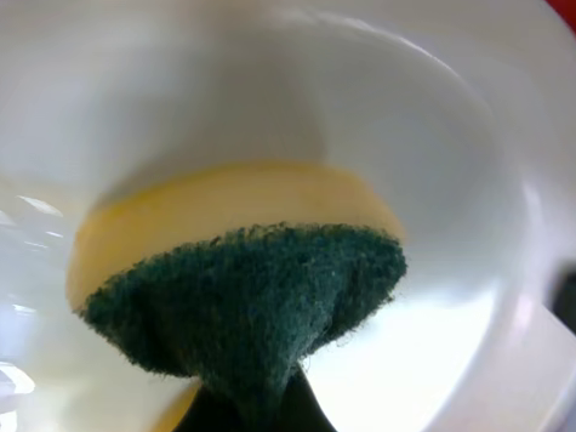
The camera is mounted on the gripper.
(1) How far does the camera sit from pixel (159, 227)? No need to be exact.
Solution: 7 centimeters.
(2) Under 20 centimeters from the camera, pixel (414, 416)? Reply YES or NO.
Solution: YES.
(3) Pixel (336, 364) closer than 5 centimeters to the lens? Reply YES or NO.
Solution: NO.
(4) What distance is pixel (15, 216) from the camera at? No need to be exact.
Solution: 7 centimeters.
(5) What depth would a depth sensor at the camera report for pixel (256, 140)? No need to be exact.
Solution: 8 centimeters.
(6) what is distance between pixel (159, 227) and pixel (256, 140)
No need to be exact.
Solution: 3 centimeters.
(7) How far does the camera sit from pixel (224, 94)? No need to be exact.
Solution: 7 centimeters.
